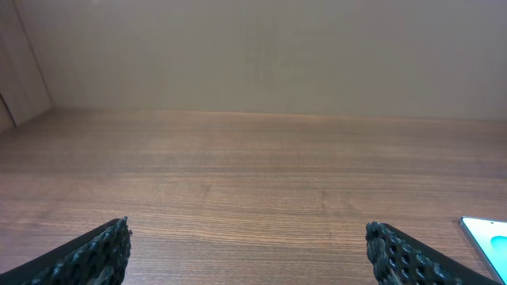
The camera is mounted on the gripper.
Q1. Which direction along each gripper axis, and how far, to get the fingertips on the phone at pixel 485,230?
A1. 28.1 centimeters to the right / 15.9 centimeters down / 16.0 centimeters forward.

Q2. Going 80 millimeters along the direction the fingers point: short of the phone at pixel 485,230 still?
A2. Yes.

